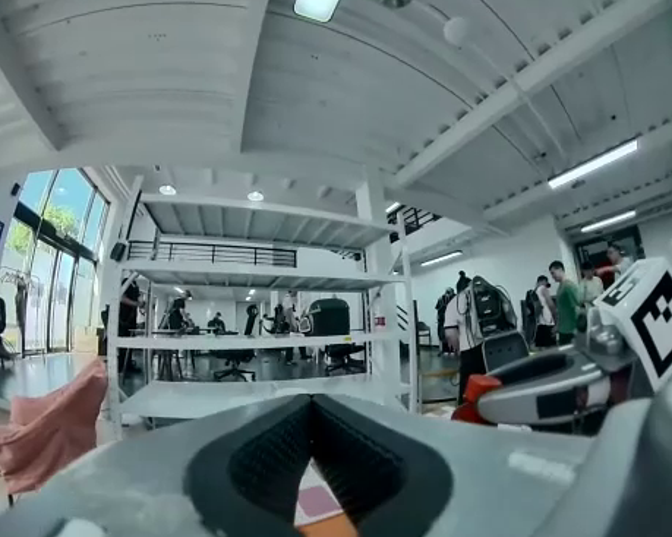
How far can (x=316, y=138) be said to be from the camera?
71.27 inches

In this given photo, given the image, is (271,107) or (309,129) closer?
(271,107)

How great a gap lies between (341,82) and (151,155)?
1604 millimetres

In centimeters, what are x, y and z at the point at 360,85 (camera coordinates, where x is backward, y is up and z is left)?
(-134.0, 129.5, -21.6)

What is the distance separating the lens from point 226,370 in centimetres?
245.3

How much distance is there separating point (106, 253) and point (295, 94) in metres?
5.617

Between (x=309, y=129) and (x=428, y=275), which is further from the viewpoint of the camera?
(x=428, y=275)

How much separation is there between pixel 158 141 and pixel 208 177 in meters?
3.979

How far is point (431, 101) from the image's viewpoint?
57.89 inches

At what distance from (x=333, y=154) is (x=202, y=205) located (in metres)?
1.424

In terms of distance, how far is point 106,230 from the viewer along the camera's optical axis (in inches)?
142.42

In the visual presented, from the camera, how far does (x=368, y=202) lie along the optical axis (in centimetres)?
211.2

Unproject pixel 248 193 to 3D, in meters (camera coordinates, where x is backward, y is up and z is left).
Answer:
(-5.540, 2.073, 2.334)

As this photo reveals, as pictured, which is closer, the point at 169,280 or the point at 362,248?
the point at 169,280

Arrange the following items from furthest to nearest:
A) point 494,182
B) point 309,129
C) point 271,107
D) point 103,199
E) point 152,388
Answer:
1. point 103,199
2. point 494,182
3. point 309,129
4. point 271,107
5. point 152,388

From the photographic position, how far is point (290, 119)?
1.575m

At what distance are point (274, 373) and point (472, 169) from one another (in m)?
3.749

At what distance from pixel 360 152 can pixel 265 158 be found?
90.6 cm

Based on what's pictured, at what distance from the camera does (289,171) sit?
1869 millimetres

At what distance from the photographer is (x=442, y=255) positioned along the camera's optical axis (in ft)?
15.316

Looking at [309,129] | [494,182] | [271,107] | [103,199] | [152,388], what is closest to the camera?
[152,388]

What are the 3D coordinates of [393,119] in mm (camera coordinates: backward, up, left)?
(-1659, 1234, -502)

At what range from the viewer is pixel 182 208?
1.085 meters
